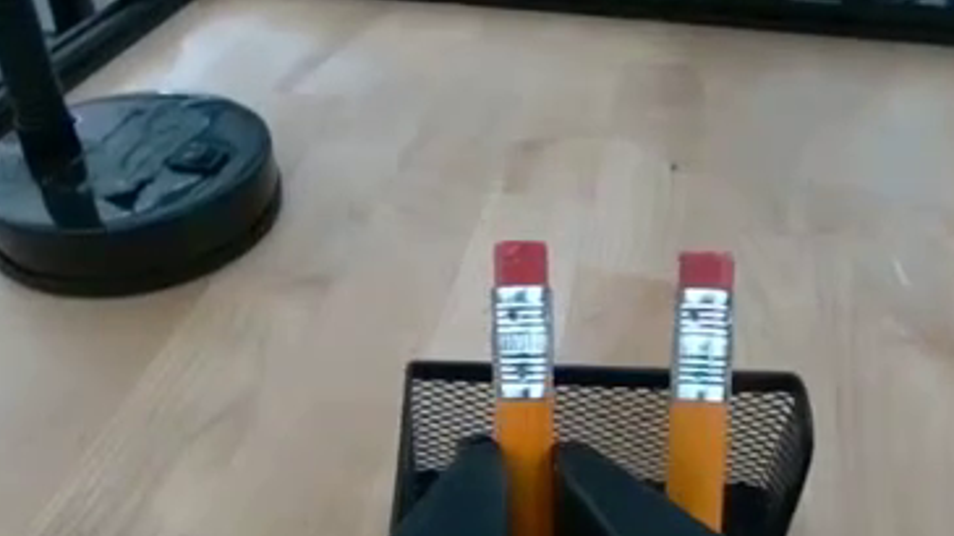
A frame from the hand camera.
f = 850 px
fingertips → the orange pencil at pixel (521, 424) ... 6 millimeters.
